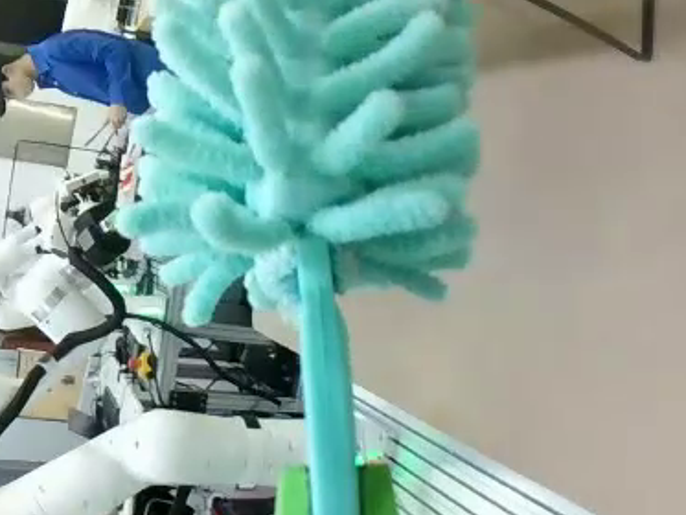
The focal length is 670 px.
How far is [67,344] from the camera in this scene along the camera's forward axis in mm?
1031

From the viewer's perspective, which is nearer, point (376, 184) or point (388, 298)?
point (376, 184)

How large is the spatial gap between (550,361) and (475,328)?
4.32 inches

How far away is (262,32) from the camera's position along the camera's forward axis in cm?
14.3

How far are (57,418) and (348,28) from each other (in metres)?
3.595

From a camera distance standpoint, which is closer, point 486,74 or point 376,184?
point 376,184

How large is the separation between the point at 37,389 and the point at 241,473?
1.203ft

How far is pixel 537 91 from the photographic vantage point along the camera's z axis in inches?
24.20

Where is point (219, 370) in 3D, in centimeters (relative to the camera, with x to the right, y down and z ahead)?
(-49.0, 44.7, 257.1)

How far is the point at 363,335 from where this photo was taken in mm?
849

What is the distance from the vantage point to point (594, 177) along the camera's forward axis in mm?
538

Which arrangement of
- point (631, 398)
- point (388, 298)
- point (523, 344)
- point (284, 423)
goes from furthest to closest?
point (284, 423), point (388, 298), point (523, 344), point (631, 398)

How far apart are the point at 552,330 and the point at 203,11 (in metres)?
0.476

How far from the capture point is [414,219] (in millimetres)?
147

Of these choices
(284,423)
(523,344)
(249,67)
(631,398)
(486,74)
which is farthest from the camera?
(284,423)

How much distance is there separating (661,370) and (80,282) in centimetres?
89.9

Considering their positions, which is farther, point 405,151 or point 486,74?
point 486,74

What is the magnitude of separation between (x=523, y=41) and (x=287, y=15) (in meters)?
0.556

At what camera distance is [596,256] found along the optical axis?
0.526 m

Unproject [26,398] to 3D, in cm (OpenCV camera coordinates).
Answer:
(-50.5, 21.8, 95.6)

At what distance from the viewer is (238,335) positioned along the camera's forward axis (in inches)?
102.75

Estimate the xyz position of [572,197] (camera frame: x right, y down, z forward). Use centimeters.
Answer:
(20.2, -5.5, 55.9)

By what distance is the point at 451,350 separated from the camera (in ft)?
2.232
